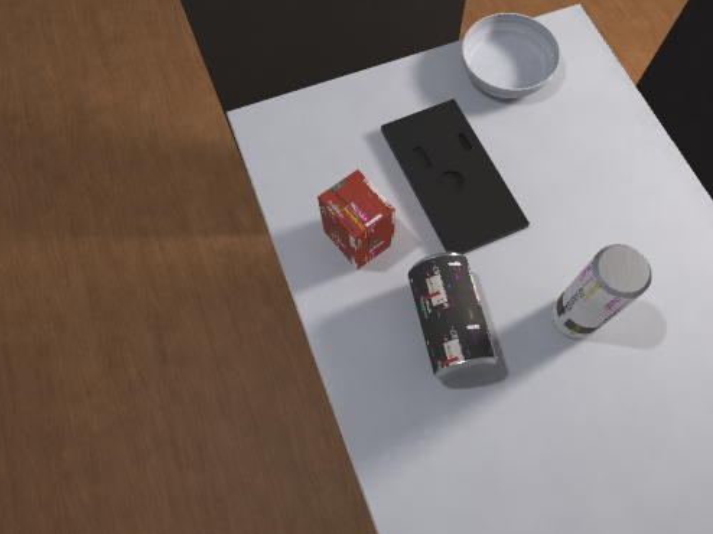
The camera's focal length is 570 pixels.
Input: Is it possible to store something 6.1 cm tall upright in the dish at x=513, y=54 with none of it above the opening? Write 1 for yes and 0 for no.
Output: 0
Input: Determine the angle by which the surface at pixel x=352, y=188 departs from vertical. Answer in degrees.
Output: 90
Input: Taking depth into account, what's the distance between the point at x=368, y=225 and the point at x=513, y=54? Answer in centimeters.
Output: 36.2
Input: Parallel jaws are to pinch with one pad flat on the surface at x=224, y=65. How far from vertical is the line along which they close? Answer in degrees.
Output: 90
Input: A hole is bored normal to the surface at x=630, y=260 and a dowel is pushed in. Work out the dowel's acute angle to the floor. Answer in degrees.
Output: 90
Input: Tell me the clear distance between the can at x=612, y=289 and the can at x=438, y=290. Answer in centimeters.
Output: 8.1
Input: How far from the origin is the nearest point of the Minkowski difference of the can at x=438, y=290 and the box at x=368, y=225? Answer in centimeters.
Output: 4.7
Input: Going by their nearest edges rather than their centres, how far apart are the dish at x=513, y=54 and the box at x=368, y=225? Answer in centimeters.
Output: 22.0
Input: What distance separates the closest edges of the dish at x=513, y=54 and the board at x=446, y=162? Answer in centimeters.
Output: 3.3
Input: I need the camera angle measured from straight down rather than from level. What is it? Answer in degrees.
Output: 24
